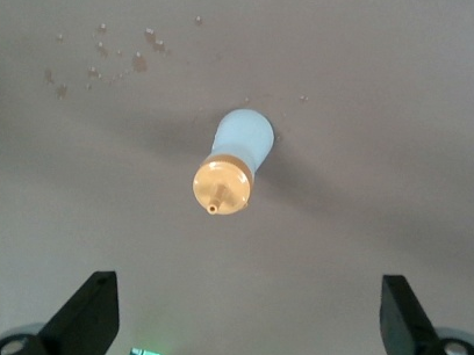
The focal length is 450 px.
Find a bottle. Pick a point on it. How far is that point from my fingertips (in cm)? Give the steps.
Where the fingertips would meet: pixel (253, 283), depth ~ 16.4 cm
Bottle: pixel (245, 136), depth ~ 49.1 cm
Ahead = object depth - fingertip depth = 49.1 - 16.4 = 32.7 cm
Right of the fingertips ~ -3.0 cm
Down from the fingertips ~ -4.2 cm
Straight-line distance = sqrt(ahead**2 + right**2 + down**2) = sqrt(32.7**2 + (-3.0)**2 + (-4.2)**2) = 33.1 cm
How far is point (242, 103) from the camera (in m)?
0.56
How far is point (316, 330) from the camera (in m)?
0.63
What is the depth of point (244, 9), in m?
0.53
